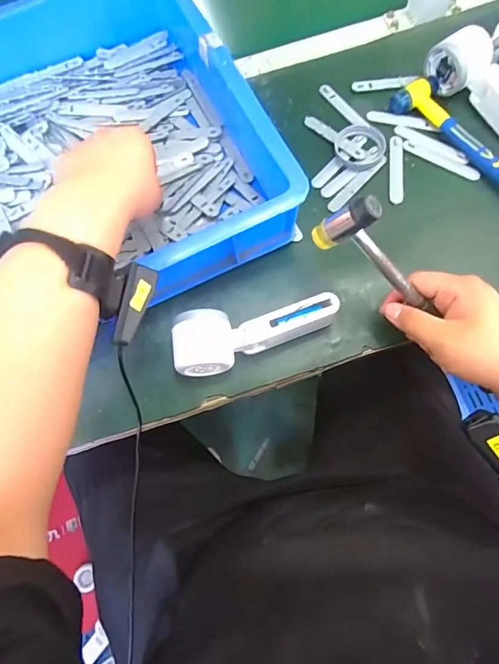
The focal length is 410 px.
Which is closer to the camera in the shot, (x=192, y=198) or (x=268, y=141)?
(x=268, y=141)

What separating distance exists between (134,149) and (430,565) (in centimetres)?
41.2

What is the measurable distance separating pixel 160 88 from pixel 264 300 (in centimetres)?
32.1

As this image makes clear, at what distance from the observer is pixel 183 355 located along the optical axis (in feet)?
1.319

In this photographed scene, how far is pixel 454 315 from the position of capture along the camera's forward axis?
355mm

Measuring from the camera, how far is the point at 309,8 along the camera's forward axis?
101.0 centimetres

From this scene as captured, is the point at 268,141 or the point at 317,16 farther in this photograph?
the point at 317,16

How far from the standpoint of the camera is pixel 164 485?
1.596 feet

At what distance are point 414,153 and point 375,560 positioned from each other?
17.29 inches

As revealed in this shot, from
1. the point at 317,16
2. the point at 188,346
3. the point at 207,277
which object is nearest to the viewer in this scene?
the point at 188,346

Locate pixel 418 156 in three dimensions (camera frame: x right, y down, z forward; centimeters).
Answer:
(20.1, -20.9, 49.3)

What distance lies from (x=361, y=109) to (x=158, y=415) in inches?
17.75

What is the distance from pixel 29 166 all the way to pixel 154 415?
0.345 metres

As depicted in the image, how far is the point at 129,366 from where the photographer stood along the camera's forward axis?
44.4cm

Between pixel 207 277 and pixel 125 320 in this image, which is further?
pixel 207 277

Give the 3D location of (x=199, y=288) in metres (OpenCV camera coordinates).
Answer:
(-0.056, -0.048, 0.464)

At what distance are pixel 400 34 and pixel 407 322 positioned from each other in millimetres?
443

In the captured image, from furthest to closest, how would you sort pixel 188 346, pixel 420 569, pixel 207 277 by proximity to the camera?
pixel 207 277
pixel 188 346
pixel 420 569

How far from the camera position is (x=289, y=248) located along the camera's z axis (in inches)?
18.86

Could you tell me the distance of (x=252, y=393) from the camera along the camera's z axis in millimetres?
424

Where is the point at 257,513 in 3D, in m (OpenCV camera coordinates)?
(0.009, 0.205, 0.468)

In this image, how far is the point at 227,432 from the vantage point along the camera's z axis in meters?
1.140

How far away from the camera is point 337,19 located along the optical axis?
98.6 centimetres
